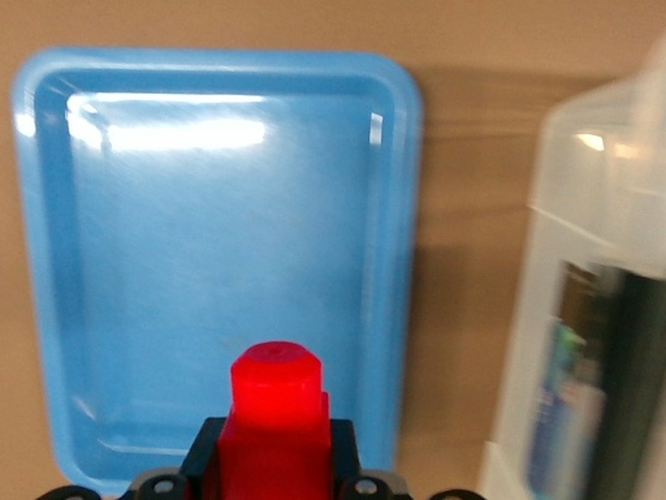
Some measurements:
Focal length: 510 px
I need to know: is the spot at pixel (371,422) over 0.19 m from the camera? yep
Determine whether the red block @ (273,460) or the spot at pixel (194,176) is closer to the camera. the red block @ (273,460)
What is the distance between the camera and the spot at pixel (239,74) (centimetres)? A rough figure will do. 32 cm
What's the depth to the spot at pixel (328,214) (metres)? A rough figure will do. 0.36 m
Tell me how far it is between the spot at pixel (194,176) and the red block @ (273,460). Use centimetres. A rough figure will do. 26 cm
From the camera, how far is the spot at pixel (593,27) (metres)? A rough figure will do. 0.34 m
